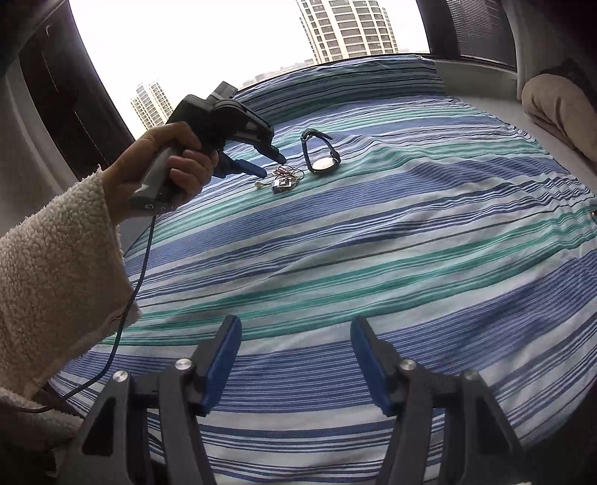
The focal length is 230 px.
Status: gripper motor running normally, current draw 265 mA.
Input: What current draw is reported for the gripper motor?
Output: 265 mA.
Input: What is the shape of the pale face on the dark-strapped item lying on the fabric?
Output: The pale face is round.
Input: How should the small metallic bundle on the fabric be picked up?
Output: It should be gripped gently and lifted slowly so that its loose parts do not tangle or slip.
Input: Taking depth into account, what's the distance between the spot at pixel (298, 290) and the watch at pixel (323, 164)?
Output: The distance is about 213 millimeters.
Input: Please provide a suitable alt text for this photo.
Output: A hand holds a black gripper device over small items on a striped fabric surface, with tall buildings visible through the window.
